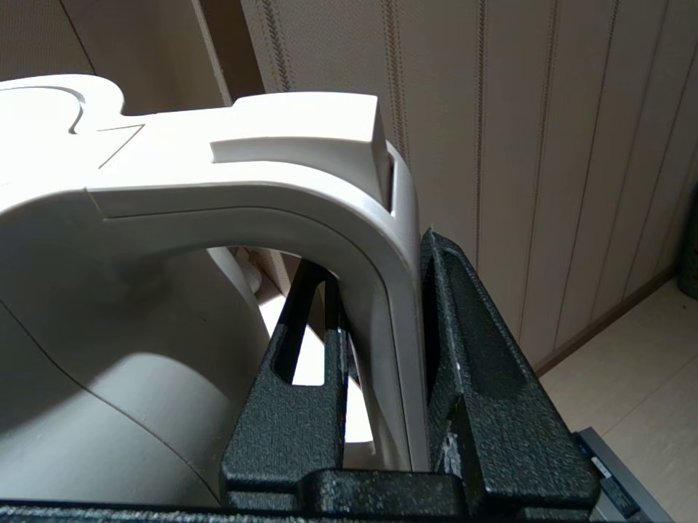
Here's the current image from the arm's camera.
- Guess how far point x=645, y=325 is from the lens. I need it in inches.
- ~45.0 in.
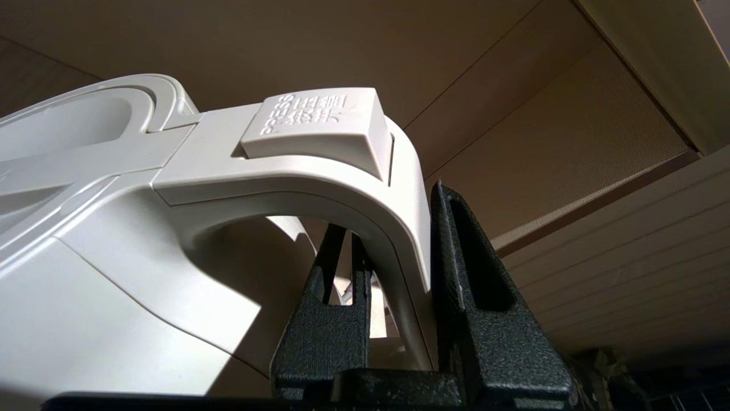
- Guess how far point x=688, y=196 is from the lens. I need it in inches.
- ~23.8 in.
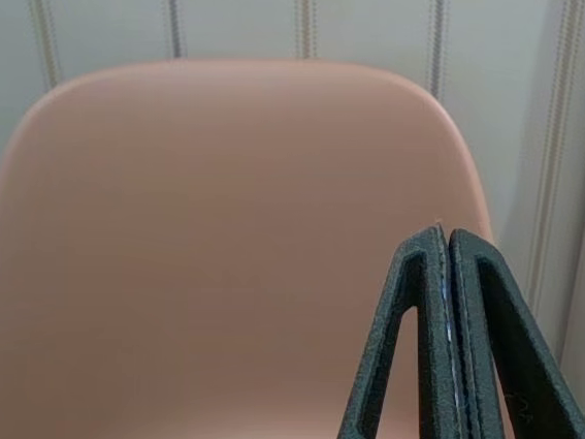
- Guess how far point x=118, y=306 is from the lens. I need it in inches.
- ~23.6 in.
